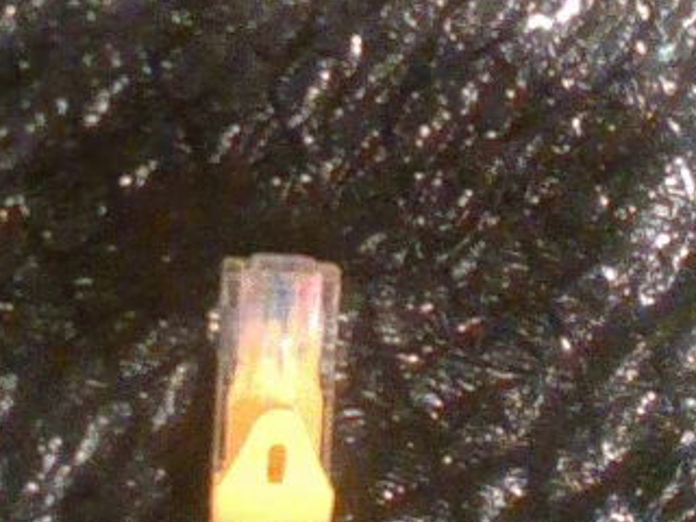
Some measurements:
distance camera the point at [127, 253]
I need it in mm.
about 130mm
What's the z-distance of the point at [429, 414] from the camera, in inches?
about 5.7in
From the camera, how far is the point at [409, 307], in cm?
about 14.0cm
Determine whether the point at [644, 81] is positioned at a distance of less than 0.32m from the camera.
yes
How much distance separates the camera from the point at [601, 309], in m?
about 0.144m
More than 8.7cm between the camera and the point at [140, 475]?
yes
